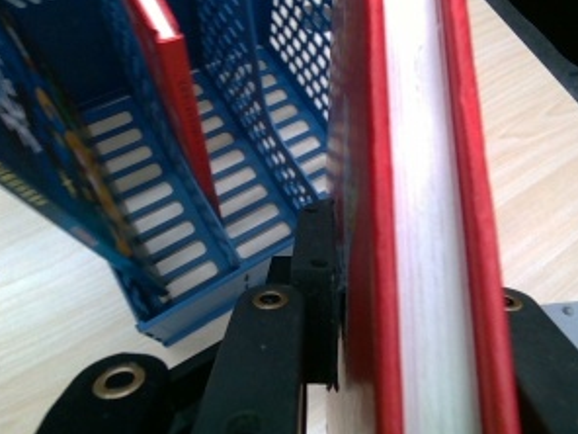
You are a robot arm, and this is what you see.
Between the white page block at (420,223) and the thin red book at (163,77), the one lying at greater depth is the thin red book.
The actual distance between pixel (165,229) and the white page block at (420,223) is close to 39.2 cm.
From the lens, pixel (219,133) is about 46.5 cm away.
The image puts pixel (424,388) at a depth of 4.8 cm.
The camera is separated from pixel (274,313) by 7.5 cm.
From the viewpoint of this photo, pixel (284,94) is 49.3 cm away.
